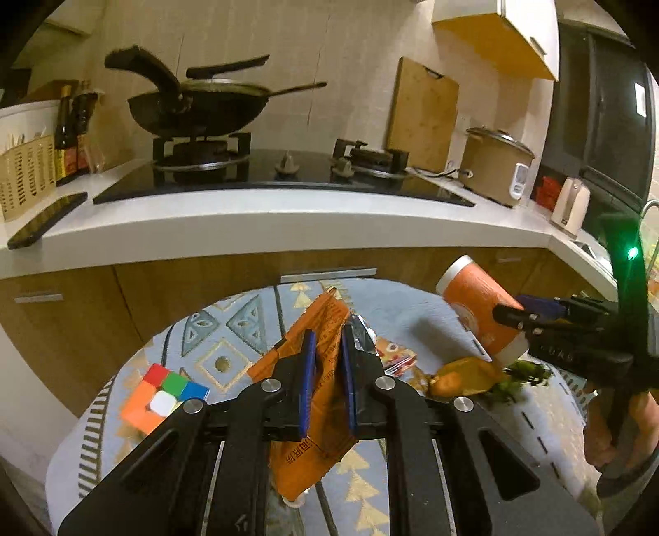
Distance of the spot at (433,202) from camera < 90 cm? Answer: yep
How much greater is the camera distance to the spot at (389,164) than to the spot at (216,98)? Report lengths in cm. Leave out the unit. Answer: 25.7
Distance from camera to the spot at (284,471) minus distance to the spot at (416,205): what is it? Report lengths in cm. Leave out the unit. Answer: -30.3
